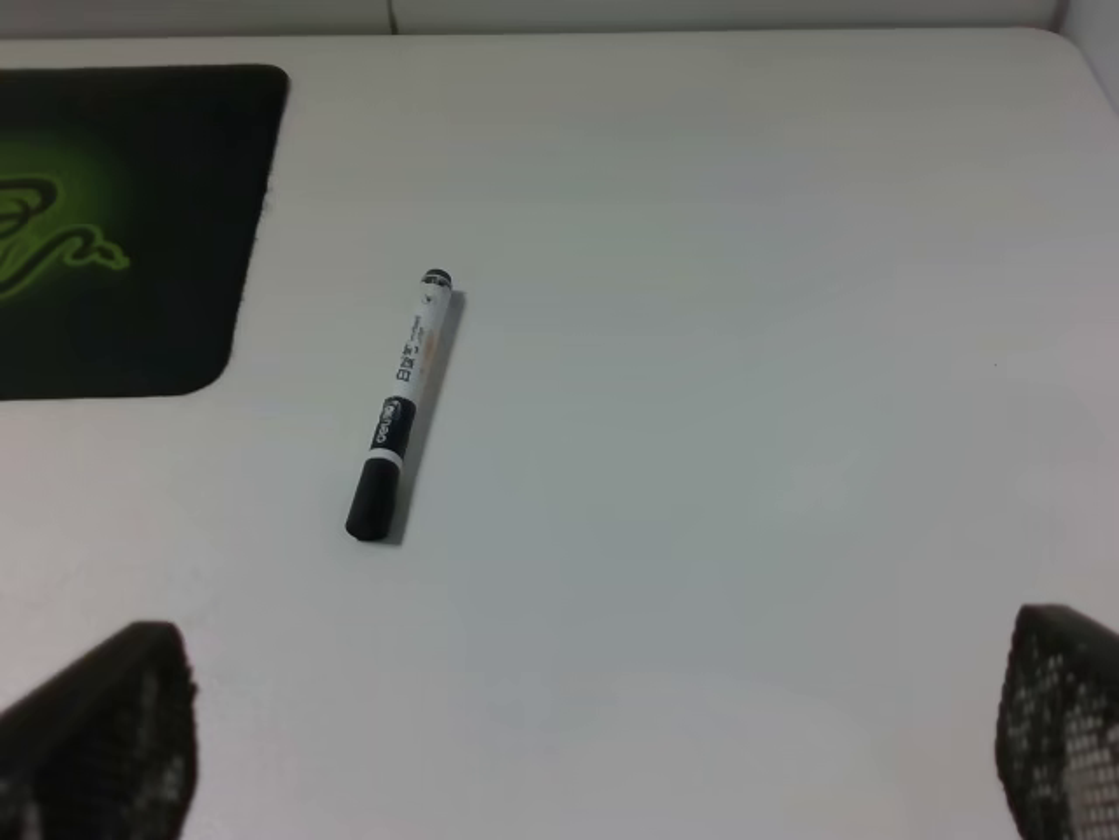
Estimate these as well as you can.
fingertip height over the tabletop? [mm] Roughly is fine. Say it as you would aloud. Two hundred forty-four millimetres.
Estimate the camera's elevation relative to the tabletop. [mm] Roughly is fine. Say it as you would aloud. Three hundred fifty-eight millimetres.
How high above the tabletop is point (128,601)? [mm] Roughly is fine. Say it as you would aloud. Zero millimetres.
